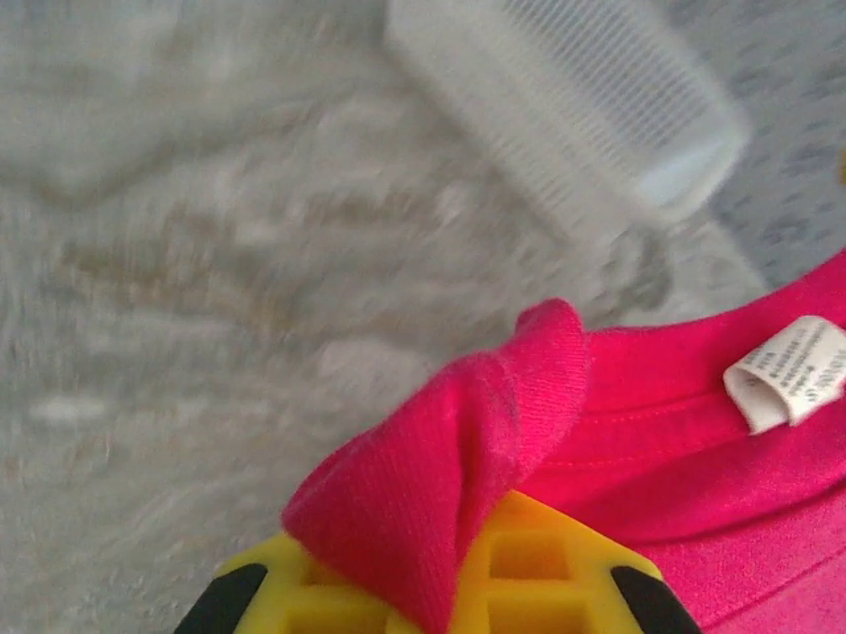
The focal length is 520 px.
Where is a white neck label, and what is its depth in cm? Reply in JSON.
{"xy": [789, 371], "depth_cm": 11.1}
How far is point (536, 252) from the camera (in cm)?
46.9
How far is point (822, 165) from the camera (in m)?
0.588
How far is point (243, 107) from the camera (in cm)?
39.3
